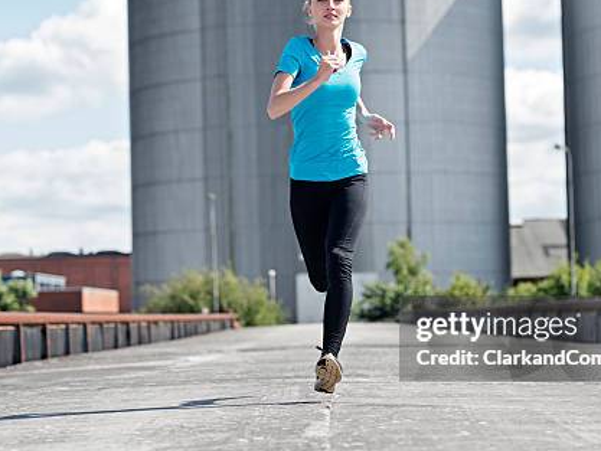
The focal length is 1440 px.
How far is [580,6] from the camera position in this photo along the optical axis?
2876 inches

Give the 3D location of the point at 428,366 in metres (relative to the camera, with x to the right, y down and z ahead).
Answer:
(0.90, 0.99, 10.10)

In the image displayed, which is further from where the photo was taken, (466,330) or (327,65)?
(466,330)

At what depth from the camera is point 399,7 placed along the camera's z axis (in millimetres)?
74998

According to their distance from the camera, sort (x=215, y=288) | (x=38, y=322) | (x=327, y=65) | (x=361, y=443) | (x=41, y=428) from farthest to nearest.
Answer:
(x=215, y=288) > (x=38, y=322) > (x=327, y=65) > (x=41, y=428) > (x=361, y=443)

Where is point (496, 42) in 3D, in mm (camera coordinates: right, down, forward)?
(10626, -9923, 78035)

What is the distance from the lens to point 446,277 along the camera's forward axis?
253 ft

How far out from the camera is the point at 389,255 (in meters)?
74.5

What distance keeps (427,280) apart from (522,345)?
62.7 meters

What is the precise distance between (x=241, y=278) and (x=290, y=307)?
3472mm

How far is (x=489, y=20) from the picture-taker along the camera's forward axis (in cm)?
7755

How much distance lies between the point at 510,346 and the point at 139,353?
7.77 meters

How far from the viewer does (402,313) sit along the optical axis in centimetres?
1082

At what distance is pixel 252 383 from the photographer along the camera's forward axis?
853cm

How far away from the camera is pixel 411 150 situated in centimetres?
7422

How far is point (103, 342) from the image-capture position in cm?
2231

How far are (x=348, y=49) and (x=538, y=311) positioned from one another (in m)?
12.7

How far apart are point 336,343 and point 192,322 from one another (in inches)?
1322

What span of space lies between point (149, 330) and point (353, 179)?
21.7 meters

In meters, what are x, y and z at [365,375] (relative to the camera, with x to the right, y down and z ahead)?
(0.42, 0.97, 9.33)

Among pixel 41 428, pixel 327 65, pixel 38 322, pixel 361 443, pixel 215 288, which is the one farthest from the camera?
pixel 215 288

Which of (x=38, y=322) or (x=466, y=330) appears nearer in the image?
(x=38, y=322)

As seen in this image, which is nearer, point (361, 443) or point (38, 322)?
point (361, 443)
